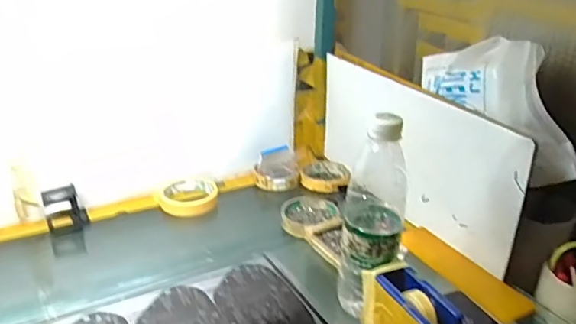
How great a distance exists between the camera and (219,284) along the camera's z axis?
0.583 meters

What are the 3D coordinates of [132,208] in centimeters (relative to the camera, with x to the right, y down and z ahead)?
(-24.7, 7.4, 76.4)

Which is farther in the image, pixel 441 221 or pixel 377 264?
pixel 441 221

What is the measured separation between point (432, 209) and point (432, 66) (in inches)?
8.12

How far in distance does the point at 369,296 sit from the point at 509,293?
0.692 feet

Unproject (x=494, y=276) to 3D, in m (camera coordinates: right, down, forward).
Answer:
(0.261, 0.144, 0.606)

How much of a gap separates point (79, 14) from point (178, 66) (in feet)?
0.613

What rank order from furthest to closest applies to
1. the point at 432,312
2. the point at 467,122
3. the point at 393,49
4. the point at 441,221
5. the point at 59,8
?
the point at 393,49, the point at 59,8, the point at 441,221, the point at 467,122, the point at 432,312

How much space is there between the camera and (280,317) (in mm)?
537

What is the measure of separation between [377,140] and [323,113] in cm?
44.8

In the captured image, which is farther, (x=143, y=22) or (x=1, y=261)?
(x=143, y=22)

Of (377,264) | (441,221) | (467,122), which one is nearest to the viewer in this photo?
(377,264)

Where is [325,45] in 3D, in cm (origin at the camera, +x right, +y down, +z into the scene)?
(6.8, -20.8, 85.7)

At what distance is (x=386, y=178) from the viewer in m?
0.505

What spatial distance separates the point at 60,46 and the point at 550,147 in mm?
768

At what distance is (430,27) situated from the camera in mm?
871

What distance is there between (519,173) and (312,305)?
0.915 ft

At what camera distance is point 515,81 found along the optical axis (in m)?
0.551

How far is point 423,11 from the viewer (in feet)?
2.903

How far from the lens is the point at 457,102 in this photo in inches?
24.63

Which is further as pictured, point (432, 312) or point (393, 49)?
point (393, 49)

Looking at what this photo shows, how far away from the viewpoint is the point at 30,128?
81.8 cm

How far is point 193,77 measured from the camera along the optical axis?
0.896 m
